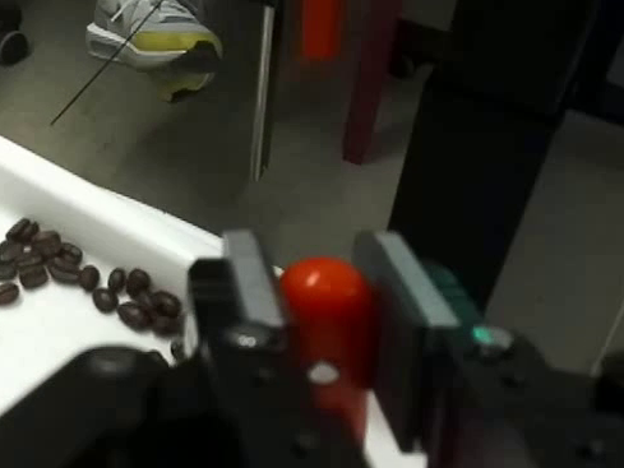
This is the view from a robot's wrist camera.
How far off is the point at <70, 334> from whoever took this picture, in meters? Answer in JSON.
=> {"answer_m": 0.330}
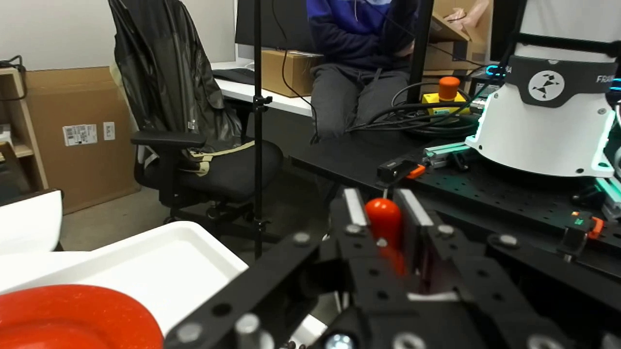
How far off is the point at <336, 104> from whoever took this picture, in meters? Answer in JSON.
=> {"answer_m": 1.189}
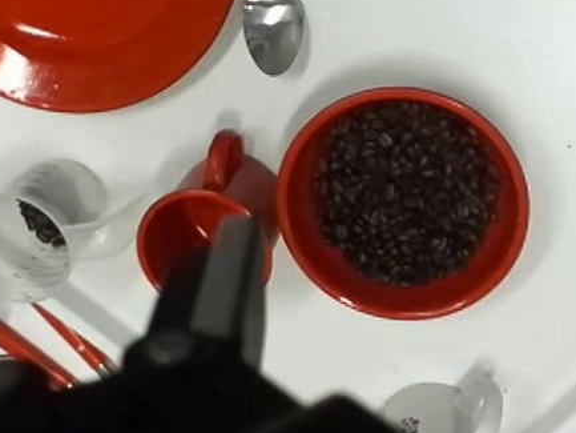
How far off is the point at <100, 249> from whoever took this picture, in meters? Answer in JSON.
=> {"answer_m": 0.729}
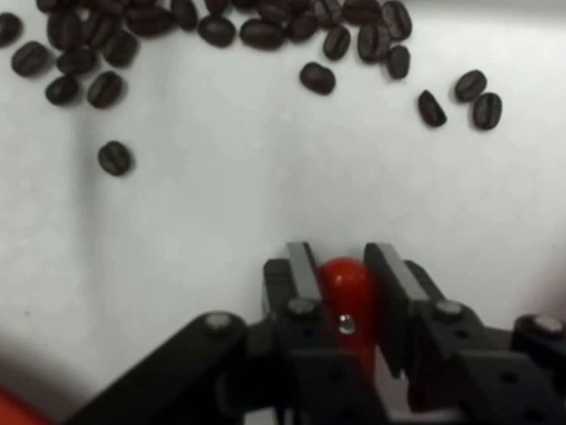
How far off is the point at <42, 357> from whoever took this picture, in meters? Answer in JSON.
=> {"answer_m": 0.153}
